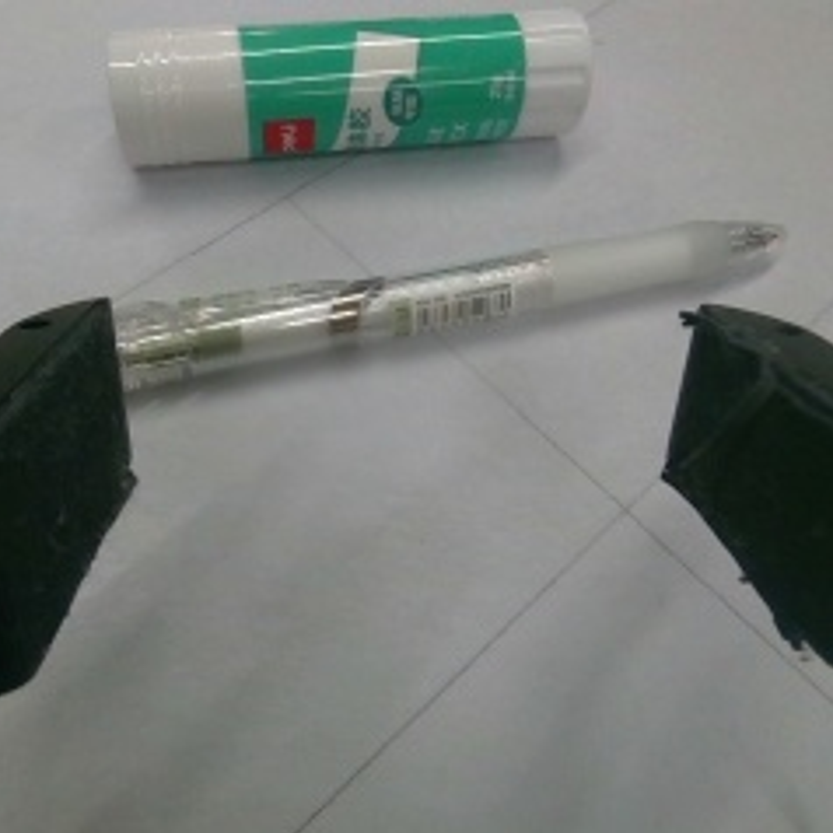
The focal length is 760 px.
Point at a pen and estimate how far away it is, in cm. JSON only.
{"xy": [194, 337], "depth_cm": 13.3}
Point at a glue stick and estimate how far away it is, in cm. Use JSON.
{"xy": [404, 82], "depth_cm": 14.9}
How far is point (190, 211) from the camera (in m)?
0.157
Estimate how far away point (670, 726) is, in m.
0.115
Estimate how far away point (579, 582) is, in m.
0.125
